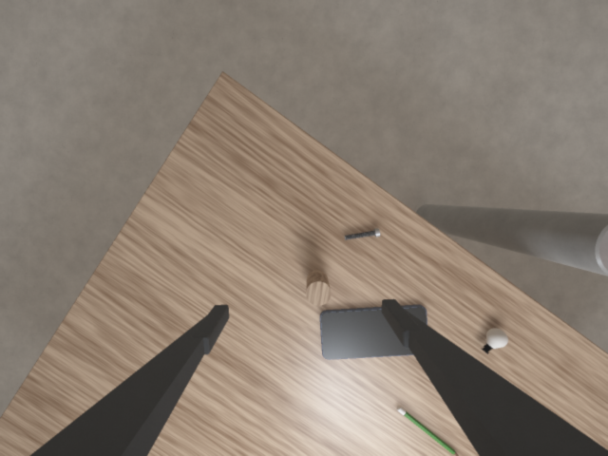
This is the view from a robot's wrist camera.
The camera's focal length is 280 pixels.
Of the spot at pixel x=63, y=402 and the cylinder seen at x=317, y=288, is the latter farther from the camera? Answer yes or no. no
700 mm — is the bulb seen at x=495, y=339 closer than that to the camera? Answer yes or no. yes
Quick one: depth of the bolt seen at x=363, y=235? 402 mm
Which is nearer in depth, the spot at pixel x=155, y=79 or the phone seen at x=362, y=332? the phone seen at x=362, y=332
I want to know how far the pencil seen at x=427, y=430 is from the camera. 435 mm
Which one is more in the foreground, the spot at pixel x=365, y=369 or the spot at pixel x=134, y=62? the spot at pixel x=365, y=369
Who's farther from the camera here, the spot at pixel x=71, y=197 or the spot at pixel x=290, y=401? the spot at pixel x=71, y=197
